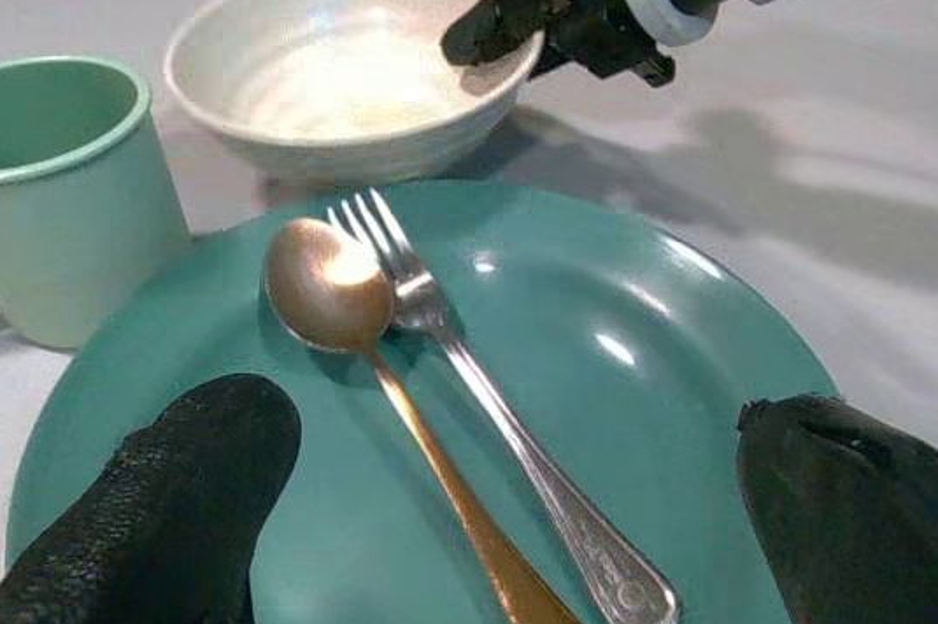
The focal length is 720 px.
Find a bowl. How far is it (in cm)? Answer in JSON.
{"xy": [316, 69], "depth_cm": 35.6}
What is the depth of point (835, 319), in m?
0.276
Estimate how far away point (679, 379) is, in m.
0.238
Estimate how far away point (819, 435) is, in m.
0.082
